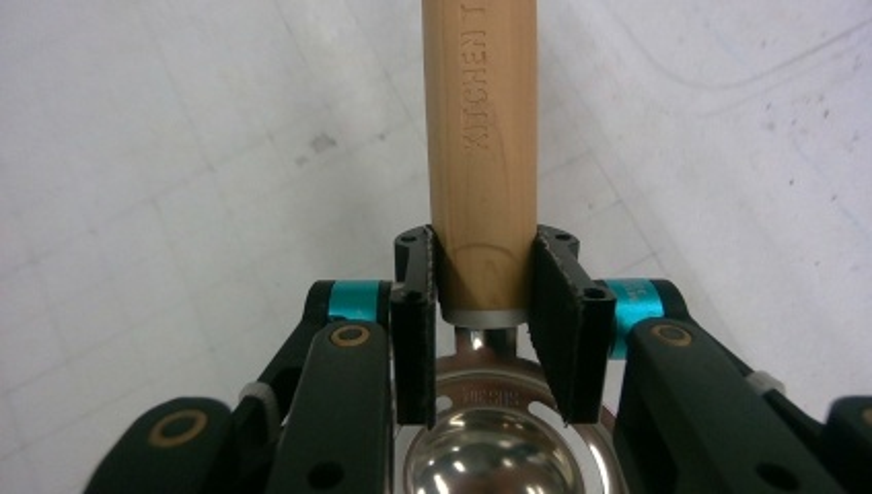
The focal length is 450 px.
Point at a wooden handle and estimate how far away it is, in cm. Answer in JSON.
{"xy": [480, 31], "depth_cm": 8.4}
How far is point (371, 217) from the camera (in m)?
0.150
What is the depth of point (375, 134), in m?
0.154
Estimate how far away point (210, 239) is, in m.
0.153
